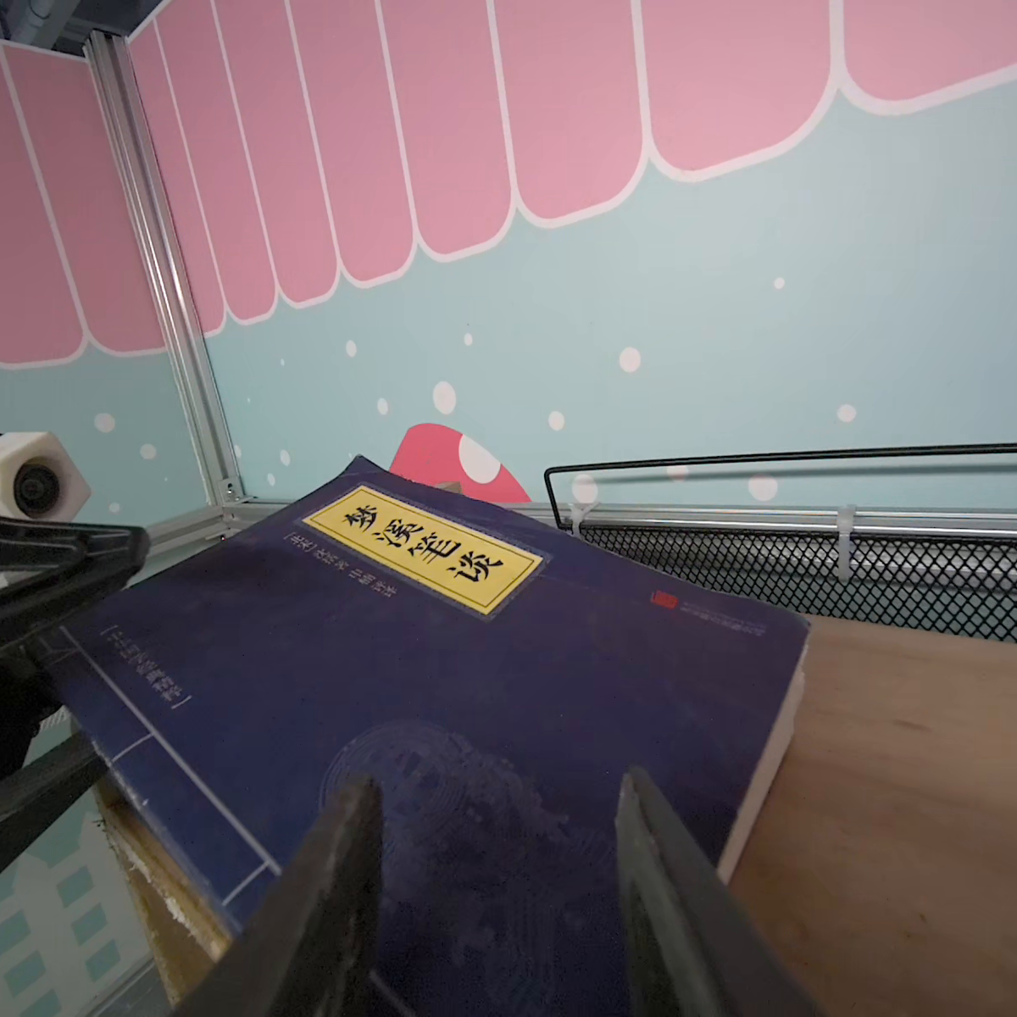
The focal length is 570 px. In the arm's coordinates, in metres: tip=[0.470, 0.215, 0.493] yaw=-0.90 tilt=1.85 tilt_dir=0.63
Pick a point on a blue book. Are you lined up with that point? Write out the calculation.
Blue book: at (402, 637)
Spot straight below the gripper: (515, 960)
Offset right in the image ≈ -0.029 m
Offset up in the image ≈ 0.079 m
Image right, in the arm's axes = (cos(yaw), sin(yaw)) = (cos(-0.90), sin(-0.90)) = (0.622, -0.783)
Image up, in the arm's axes = (-sin(yaw), cos(yaw)) = (0.783, 0.622)
Move = offset right * image right + offset up * image up = -0.029 * (0.622, -0.783) + 0.079 * (0.783, 0.622) = (0.044, 0.072) m
New position = tip + move = (0.470, 0.215) + (0.044, 0.072) = (0.514, 0.287) m
Distance to move = sqrt(0.044^2 + 0.072^2) = 0.084 m
Lined up (within 0.02 m)? 0.084 >= 0.02, so no
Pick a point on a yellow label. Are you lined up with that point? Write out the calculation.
Yellow label: at (470, 566)
Spot straight below the gripper: (515, 960)
Offset right in the image ≈ -0.008 m
Offset up in the image ≈ 0.111 m
Image right, in the arm's axes = (cos(yaw), sin(yaw)) = (cos(-0.90), sin(-0.90)) = (0.622, -0.783)
Image up, in the arm's axes = (-sin(yaw), cos(yaw)) = (0.783, 0.622)
Move = offset right * image right + offset up * image up = -0.008 * (0.622, -0.783) + 0.111 * (0.783, 0.622) = (0.082, 0.075) m
New position = tip + move = (0.470, 0.215) + (0.082, 0.075) = (0.552, 0.290) m
Distance to move = sqrt(0.082^2 + 0.075^2) = 0.111 m
Lined up (within 0.02 m)? 0.111 >= 0.02, so no
